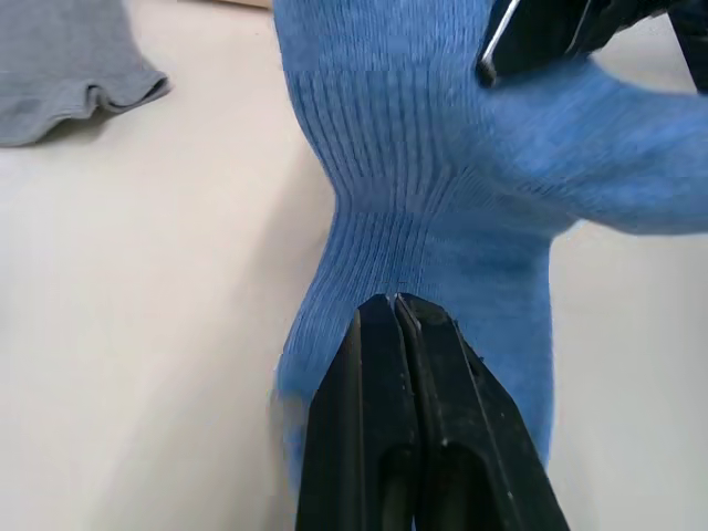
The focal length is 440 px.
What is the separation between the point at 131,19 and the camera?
0.962ft

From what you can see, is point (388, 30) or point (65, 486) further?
point (65, 486)

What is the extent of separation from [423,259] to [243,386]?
0.067 m

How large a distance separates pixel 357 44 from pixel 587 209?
5.3 cm

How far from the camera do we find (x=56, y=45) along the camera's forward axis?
0.838 feet

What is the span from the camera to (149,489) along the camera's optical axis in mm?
117

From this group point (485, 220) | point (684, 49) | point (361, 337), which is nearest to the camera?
point (361, 337)

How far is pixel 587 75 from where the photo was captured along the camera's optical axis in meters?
0.082

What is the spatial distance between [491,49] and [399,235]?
53 millimetres

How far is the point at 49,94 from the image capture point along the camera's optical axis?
22.1 centimetres

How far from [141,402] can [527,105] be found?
129 millimetres

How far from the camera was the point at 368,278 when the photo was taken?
120 millimetres

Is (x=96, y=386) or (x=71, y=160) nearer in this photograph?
(x=96, y=386)

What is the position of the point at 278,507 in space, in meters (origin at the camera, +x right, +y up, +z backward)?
(-0.019, -0.064, -0.115)

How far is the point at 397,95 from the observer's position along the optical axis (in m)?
0.084

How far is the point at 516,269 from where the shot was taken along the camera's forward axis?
0.132 metres

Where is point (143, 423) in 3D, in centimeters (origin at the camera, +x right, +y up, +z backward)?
(-6.0, -4.7, -12.7)

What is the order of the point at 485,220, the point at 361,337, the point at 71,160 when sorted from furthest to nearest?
1. the point at 71,160
2. the point at 485,220
3. the point at 361,337

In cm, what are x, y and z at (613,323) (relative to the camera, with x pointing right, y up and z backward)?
(9.2, -2.1, -15.2)

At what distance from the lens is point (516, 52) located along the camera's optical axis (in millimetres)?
78

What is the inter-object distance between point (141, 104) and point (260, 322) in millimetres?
154

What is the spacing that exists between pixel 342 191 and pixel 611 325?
10.9 centimetres

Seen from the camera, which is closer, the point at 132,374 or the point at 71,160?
the point at 132,374
